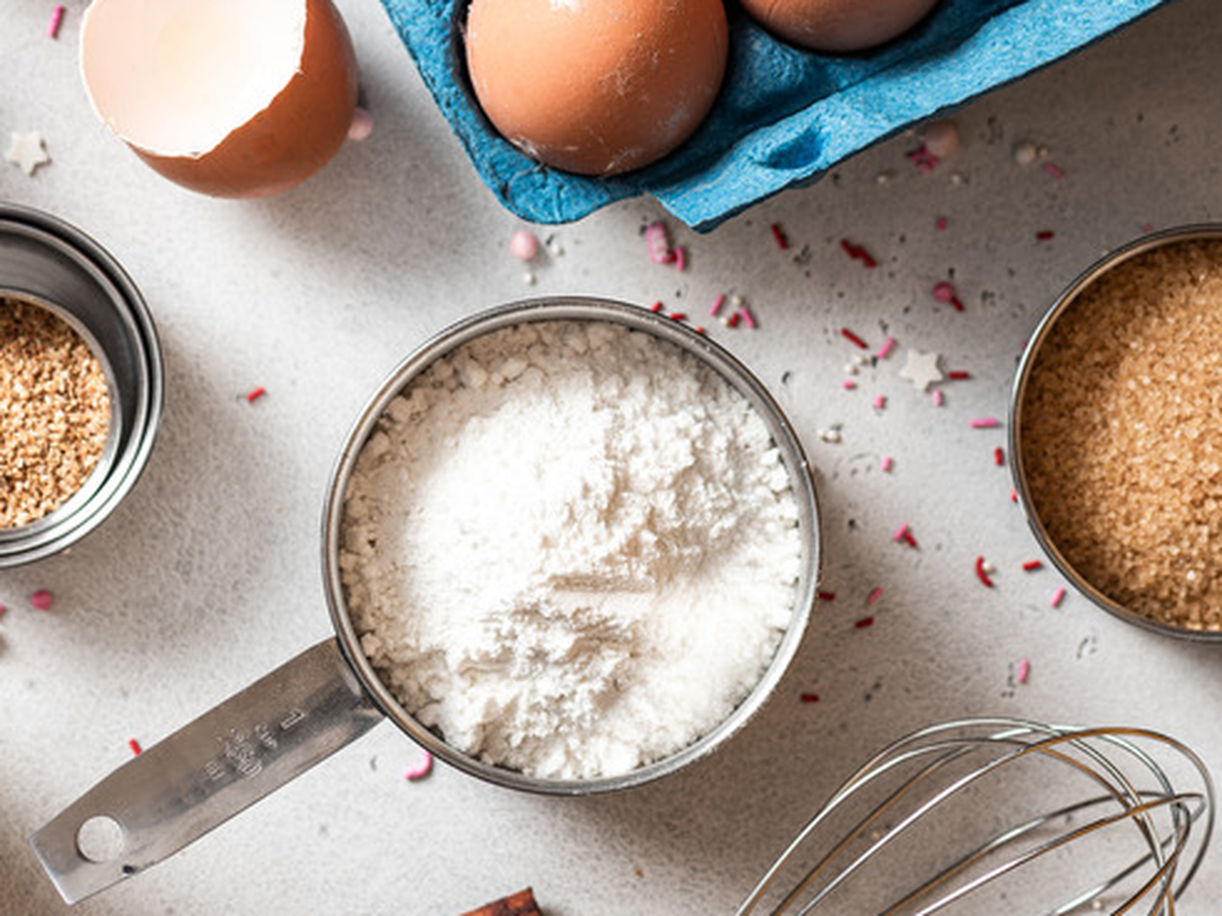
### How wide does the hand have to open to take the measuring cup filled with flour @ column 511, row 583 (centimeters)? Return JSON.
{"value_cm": 8.0}

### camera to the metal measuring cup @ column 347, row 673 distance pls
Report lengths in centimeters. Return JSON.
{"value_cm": 35.0}

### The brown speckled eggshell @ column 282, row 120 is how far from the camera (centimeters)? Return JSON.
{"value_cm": 34.4}

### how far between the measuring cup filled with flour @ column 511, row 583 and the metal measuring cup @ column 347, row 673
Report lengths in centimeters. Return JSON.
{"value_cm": 3.2}

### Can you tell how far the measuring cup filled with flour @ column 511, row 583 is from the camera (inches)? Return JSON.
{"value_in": 13.7}

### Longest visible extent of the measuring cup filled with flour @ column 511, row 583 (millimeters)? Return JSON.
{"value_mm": 148}

